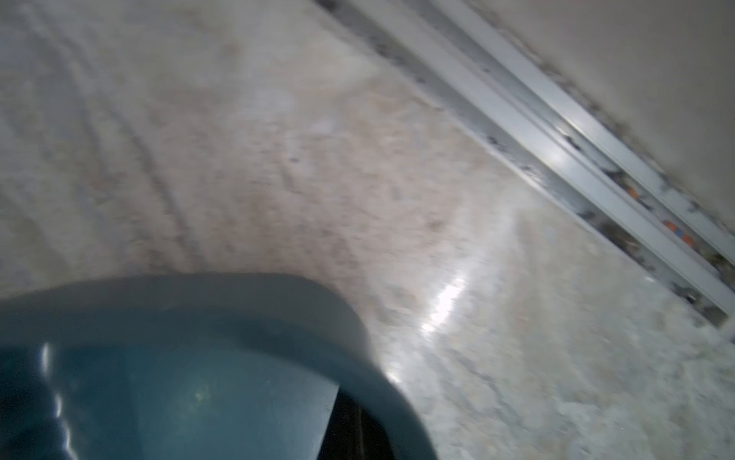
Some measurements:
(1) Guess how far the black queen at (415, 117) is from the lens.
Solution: Not in view.
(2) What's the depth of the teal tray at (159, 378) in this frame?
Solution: 4.6 inches.
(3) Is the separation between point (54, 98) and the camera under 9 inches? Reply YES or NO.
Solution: YES.
